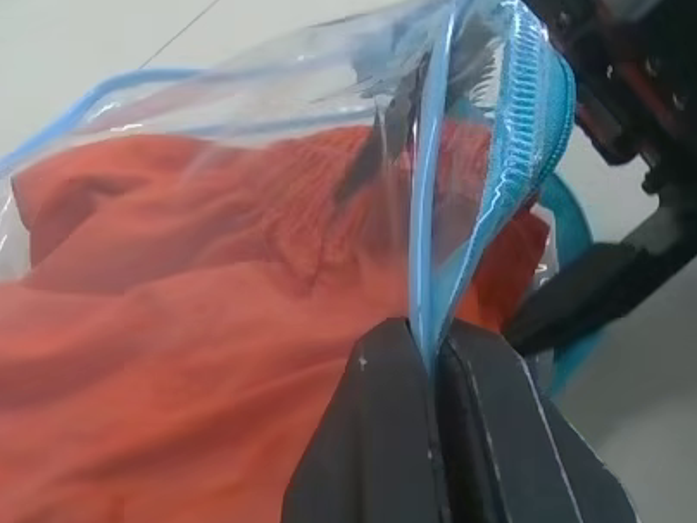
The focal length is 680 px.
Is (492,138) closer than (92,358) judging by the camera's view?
Yes

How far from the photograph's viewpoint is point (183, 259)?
0.194 meters

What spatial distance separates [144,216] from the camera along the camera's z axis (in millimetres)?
213

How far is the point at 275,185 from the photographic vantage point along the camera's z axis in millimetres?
196

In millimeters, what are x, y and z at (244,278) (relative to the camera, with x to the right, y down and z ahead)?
(-27, 5, 176)

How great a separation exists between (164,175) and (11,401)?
3.42 inches

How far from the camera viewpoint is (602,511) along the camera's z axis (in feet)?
0.196

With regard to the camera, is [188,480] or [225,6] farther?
[225,6]

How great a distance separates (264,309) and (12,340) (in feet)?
0.244

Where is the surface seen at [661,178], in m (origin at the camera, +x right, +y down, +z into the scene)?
(0.082, -0.022, 0.179)

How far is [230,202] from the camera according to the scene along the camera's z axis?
20.2 cm

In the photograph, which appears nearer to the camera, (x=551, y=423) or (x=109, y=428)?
(x=551, y=423)

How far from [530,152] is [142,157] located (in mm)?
161

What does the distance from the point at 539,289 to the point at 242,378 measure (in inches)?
3.38

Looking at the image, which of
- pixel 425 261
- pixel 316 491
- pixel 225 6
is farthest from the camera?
pixel 225 6

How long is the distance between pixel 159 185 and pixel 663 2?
15.2 cm

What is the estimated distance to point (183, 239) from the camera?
19.9 cm

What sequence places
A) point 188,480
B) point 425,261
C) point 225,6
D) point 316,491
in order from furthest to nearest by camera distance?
point 225,6 > point 188,480 > point 425,261 > point 316,491

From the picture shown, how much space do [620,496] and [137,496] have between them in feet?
0.393

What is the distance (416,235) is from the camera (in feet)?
0.326

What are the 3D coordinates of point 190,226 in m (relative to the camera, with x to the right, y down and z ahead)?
(-0.047, -0.010, 0.202)

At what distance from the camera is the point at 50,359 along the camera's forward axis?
177 mm

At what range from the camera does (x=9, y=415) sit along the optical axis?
17.1cm
